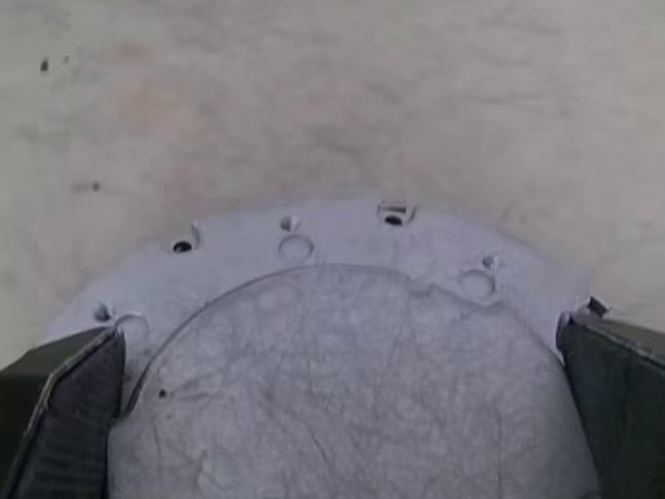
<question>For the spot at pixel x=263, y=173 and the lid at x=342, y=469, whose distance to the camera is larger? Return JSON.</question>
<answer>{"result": "spot at pixel x=263, y=173"}</answer>
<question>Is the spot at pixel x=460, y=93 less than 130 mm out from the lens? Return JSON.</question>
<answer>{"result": false}</answer>
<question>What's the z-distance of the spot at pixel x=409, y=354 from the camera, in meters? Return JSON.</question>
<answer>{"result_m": 0.101}</answer>
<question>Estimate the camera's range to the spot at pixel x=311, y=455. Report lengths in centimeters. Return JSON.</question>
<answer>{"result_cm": 9.2}</answer>
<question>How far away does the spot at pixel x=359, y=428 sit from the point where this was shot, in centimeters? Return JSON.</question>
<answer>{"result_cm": 9.4}</answer>
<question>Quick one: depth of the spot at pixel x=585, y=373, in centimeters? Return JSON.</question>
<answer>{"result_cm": 9.6}</answer>
